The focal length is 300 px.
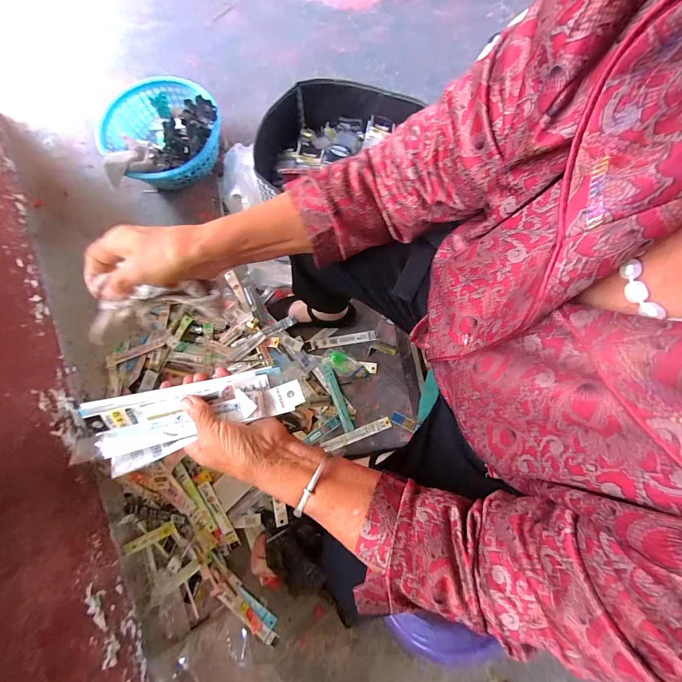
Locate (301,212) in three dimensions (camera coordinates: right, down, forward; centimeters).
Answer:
(-3.8, -12.3, 29.0)

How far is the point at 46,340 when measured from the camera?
0.781 m

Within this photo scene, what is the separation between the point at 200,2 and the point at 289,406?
1.544 metres

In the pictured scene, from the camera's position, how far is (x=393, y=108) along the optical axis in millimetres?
786

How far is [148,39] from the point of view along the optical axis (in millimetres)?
1028

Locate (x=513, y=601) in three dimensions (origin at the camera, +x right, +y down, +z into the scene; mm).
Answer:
(114, 171, 199)

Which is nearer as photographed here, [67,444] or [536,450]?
[536,450]

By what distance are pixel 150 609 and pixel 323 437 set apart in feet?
1.846

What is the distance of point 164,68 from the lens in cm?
98.1

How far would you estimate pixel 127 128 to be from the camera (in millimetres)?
886

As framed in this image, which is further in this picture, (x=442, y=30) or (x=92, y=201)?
(x=442, y=30)

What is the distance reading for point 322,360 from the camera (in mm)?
777

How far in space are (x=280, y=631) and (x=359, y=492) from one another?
665 mm

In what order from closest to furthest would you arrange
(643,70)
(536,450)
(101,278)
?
1. (643,70)
2. (536,450)
3. (101,278)

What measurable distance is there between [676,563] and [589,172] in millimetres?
156

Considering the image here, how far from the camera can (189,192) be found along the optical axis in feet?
3.016

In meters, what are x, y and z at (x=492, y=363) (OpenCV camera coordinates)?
(0.115, 0.017, 0.230)

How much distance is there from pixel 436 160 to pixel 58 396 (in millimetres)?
963

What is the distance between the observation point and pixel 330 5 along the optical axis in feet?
3.652

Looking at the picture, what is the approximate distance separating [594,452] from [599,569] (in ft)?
0.195

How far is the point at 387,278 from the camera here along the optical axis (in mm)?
403

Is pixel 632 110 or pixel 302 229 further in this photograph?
pixel 302 229

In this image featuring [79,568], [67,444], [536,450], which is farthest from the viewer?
[67,444]
